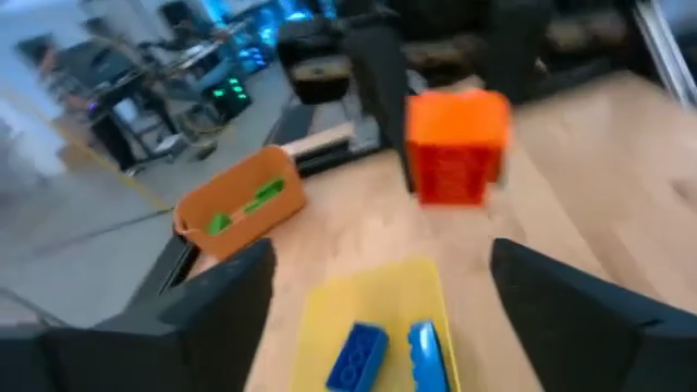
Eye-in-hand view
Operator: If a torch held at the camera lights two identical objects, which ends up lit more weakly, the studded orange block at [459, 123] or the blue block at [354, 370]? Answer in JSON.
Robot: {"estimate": "the blue block"}
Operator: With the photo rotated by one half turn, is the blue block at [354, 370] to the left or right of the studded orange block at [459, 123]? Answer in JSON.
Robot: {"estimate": "right"}
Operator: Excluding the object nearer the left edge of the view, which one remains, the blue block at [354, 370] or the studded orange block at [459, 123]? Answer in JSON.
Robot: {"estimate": "the studded orange block"}
